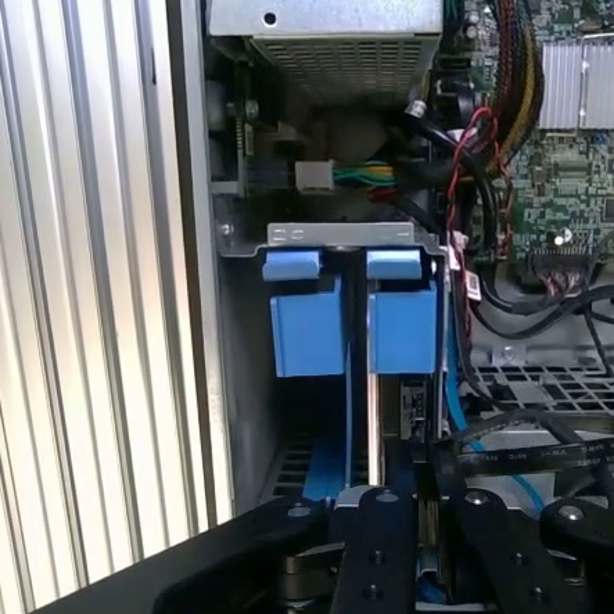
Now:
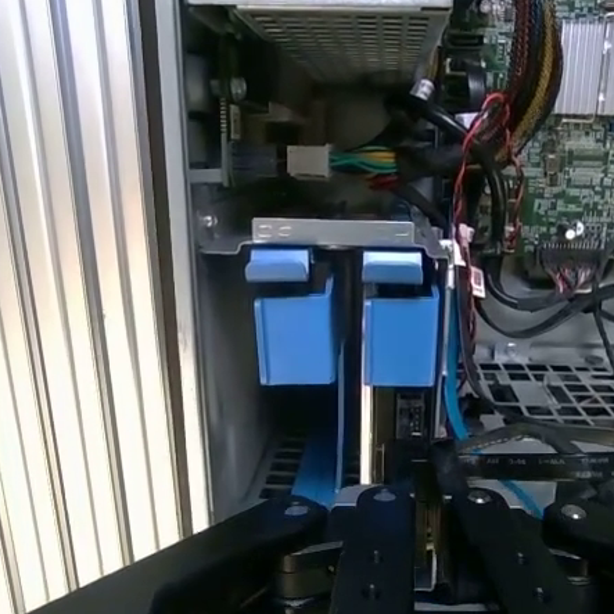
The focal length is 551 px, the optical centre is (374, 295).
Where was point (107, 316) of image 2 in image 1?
[119, 334]
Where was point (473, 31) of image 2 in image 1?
[461, 55]
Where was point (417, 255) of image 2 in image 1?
[416, 253]
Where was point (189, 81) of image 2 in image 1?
[209, 103]
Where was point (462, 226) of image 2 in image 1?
[456, 233]
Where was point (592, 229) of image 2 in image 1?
[579, 235]
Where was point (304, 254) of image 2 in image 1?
[314, 255]
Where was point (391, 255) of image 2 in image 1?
[392, 253]
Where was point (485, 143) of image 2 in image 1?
[476, 155]
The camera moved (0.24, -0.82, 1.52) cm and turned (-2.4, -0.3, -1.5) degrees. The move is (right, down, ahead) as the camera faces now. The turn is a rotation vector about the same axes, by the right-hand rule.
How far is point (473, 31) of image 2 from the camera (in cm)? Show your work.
In image 1: (461, 55)
Lens distortion: small
With the camera's turn undone = (461, 55) rotated by (2.4, 0.3, 1.5) degrees = (472, 29)
Parallax in y = 29 - 31 = -2 px, too small to triangulate
Depth by eye: about 25.6 cm
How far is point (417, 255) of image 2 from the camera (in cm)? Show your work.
In image 1: (416, 253)
Lens distortion: small
With the camera's turn undone = (416, 253) rotated by (2.4, 0.3, 1.5) degrees = (420, 231)
Parallax in y = 231 - 255 = -24 px
Pixels from centre = 231 - 295 = -64 px
Depth = (focal length * move down - pixels from centre * move ahead) / parallax = (551 * (-0.82) - (-64) * 1.52) / (-24) = (-451.82 - (-97.28)) / (-24) = -354.54 / (-24) = 14.8 cm
